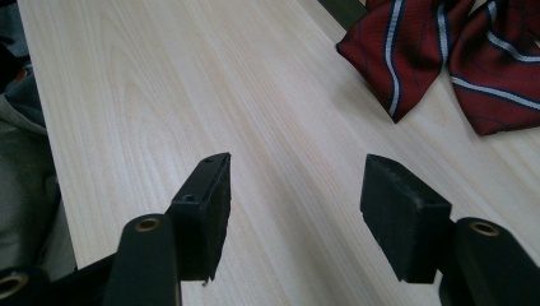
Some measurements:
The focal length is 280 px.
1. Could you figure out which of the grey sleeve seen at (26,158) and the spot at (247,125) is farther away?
grey sleeve seen at (26,158)
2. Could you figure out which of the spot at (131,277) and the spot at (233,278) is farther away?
spot at (233,278)
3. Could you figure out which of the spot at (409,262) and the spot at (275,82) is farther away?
spot at (275,82)
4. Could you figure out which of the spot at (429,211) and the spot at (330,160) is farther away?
spot at (330,160)
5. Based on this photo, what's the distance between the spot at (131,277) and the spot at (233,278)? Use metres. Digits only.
0.11
